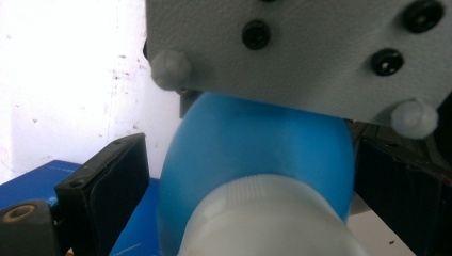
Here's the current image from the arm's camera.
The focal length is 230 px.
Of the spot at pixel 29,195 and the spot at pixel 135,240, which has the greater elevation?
The spot at pixel 135,240.

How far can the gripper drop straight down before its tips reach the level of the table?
23.1 centimeters.

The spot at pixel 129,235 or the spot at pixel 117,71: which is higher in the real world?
The spot at pixel 129,235.

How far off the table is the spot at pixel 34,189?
8.6 centimeters.

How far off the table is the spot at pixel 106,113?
0.0 centimeters.

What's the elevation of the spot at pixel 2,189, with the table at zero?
9.7 centimeters.

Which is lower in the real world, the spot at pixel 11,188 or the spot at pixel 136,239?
The spot at pixel 11,188.

